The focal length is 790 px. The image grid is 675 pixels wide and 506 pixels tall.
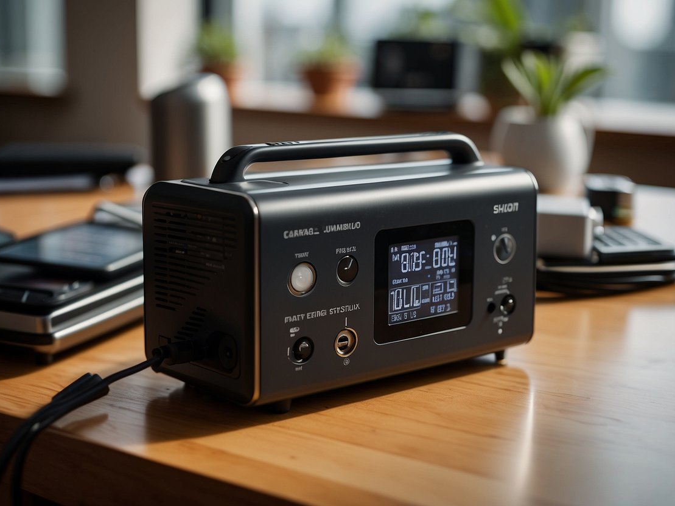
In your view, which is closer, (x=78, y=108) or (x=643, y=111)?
(x=643, y=111)

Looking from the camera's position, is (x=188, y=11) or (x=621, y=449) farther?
(x=188, y=11)

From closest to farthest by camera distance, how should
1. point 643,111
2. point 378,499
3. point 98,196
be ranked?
point 378,499 < point 98,196 < point 643,111

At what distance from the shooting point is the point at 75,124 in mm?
3530

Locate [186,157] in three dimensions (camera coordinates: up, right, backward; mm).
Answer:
(154, -244, -1278)

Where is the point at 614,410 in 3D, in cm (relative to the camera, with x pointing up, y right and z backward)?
(-12, 22, -62)

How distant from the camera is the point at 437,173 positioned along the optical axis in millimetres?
671

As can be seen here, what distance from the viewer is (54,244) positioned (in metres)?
0.84

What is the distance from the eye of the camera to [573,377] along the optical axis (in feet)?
2.28

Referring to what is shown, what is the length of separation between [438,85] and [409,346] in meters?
2.19

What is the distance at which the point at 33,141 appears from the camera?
378cm

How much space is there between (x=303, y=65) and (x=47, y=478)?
8.44 ft

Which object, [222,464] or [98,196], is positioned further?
[98,196]

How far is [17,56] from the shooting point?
166 inches

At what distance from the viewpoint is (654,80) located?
2.81 meters

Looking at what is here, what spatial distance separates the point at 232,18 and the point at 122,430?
10.3 ft

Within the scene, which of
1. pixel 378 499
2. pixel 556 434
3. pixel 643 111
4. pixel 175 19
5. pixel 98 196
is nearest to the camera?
pixel 378 499

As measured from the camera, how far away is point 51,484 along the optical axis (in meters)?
0.57

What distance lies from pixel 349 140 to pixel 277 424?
0.23 m

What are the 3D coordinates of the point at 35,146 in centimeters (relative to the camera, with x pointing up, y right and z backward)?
(23, -66, -173)

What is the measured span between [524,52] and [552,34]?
0.79 ft

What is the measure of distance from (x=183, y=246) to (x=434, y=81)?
226 centimetres

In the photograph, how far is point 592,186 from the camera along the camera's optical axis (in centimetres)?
134
